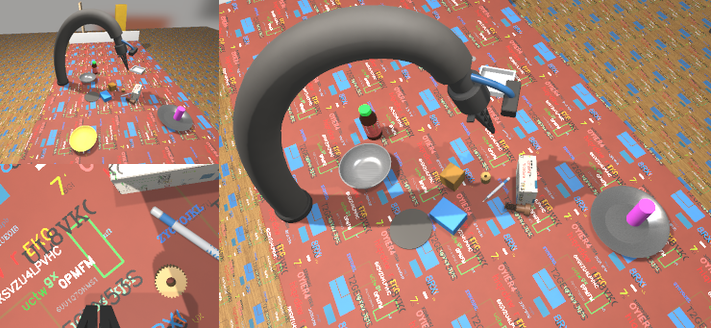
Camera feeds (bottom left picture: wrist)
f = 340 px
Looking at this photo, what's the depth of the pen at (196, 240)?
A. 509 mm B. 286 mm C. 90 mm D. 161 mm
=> B.
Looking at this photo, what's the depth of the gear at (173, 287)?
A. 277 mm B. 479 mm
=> A.
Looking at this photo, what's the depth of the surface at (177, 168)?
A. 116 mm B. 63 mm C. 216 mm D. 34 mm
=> C.
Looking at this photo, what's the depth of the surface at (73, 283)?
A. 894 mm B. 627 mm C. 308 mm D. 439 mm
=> C.
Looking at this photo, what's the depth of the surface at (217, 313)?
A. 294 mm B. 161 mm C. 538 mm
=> A.
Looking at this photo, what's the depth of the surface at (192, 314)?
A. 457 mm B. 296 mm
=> B.
